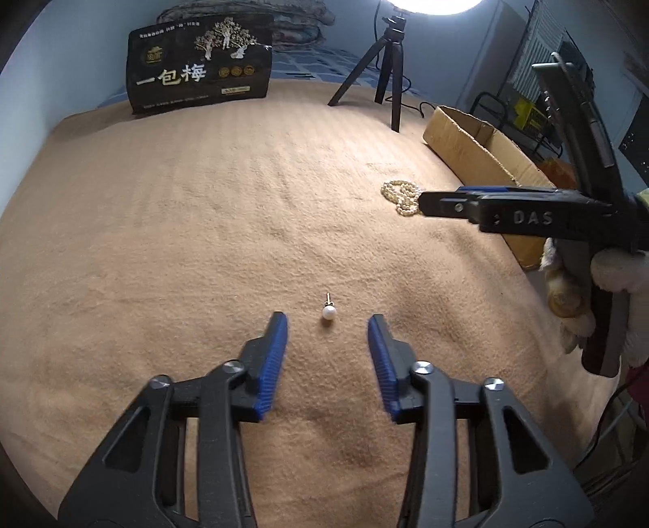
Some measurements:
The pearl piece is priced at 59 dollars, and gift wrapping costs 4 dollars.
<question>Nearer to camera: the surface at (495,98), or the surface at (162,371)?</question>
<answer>The surface at (162,371).</answer>
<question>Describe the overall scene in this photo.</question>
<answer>A tan cloth covers a wide surface, with a small pearl piece lying near the middle and a beaded strand beside an open cardboard box. A black printed bag and a lit lamp on a black tripod stand at the back. Dark gripper jaws with blue pads reach in from the bottom, and a gloved hand holds another black gripper on the right.</answer>
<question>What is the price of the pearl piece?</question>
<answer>The pearl piece is priced at 59 dollars.</answer>
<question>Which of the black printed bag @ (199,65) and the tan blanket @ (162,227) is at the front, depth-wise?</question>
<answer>The tan blanket.</answer>
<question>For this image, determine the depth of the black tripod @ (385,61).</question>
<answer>332 millimetres.</answer>
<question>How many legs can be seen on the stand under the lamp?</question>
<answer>Three legs can be seen on the stand.</answer>
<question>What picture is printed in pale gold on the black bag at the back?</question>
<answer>Trees</answer>
